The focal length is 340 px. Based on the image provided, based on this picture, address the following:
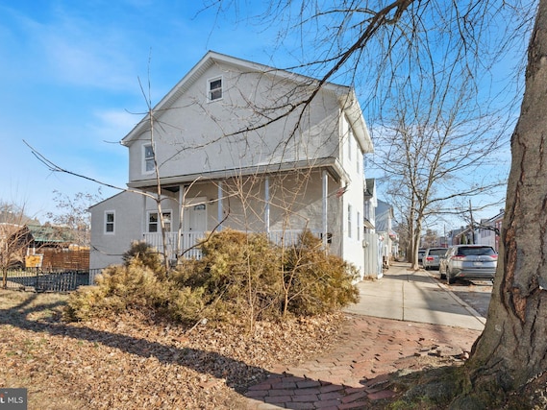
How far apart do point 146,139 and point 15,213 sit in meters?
6.20

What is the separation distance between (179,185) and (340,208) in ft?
20.1

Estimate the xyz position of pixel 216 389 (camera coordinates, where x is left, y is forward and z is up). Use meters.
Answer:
(0.58, 3.52, -1.90)

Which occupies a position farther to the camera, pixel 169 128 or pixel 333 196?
pixel 169 128

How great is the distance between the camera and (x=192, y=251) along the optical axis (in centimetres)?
1122

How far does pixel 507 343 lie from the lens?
229 cm

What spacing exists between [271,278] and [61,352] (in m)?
3.28

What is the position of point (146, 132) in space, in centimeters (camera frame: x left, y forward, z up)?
(571, 1534, 324)

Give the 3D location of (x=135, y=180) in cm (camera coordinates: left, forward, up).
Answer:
(581, 1430, 101)

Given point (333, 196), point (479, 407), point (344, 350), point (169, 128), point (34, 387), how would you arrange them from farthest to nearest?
point (169, 128) → point (333, 196) → point (344, 350) → point (34, 387) → point (479, 407)

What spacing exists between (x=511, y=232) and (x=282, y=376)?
9.21 feet

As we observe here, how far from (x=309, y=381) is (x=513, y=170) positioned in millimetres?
2824

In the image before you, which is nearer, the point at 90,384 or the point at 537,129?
the point at 537,129

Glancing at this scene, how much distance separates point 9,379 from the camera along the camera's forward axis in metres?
3.62

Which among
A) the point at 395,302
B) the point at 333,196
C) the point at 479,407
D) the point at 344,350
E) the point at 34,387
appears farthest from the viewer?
the point at 333,196

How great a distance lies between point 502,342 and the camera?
2324mm

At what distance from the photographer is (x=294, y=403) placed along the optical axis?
3.22m

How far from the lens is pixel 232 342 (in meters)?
4.93

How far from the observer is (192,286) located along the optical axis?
20.5ft

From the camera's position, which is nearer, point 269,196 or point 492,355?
point 492,355

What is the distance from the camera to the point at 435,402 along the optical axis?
7.80 ft

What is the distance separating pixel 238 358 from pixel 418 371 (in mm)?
2177

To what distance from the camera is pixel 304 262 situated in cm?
662
